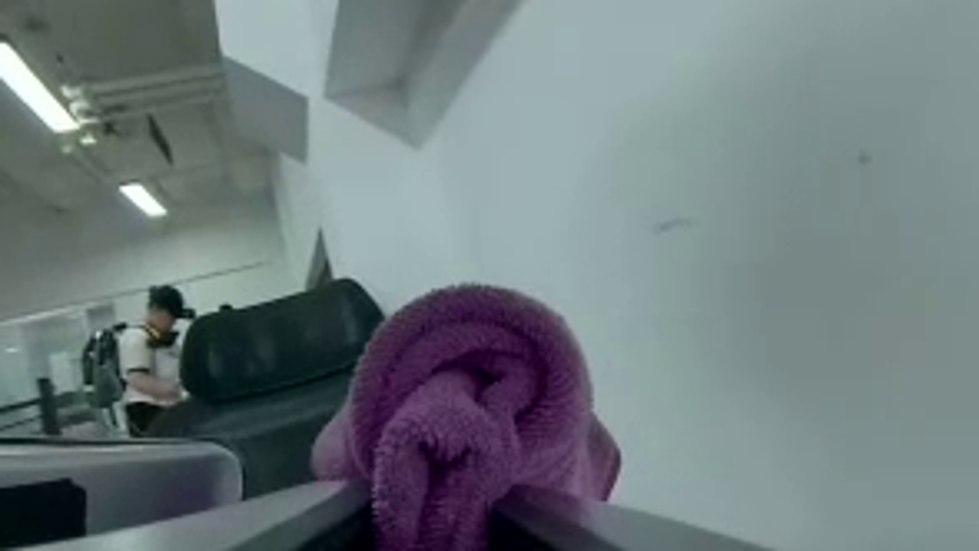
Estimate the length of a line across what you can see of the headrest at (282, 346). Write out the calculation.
Physical size: about 15.6 cm
Opposite edges: (271, 302), (292, 386)
Size in pixels = sqrt((292 - 271)^2 + (386 - 302)^2) = 87 px
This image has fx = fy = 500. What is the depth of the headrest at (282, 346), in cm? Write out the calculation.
Depth = focal length * physical size / size in pixels = 500 * 15.6 / 87 = 89.7 cm
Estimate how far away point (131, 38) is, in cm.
292.5
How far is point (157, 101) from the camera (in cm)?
318.6
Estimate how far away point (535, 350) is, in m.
0.103
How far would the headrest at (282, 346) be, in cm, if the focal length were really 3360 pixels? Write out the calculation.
Depth = focal length * physical size / size in pixels = 3360 * 15.6 / 87 = 602.5 cm
